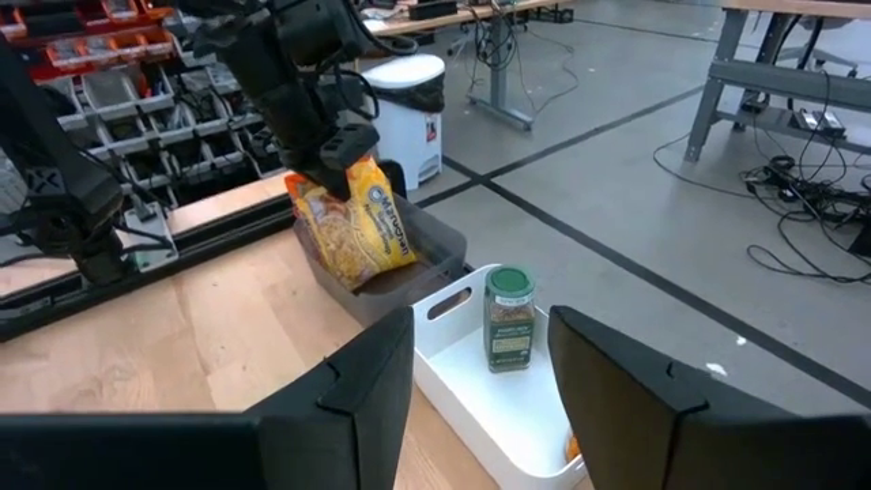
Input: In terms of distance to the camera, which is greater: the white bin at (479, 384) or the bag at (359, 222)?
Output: bag
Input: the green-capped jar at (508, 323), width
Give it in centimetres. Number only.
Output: 4.6
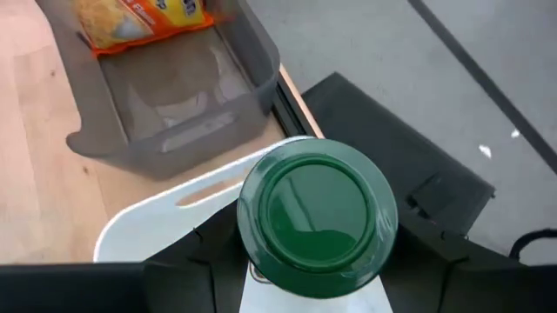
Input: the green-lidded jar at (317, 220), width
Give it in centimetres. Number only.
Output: 4.3
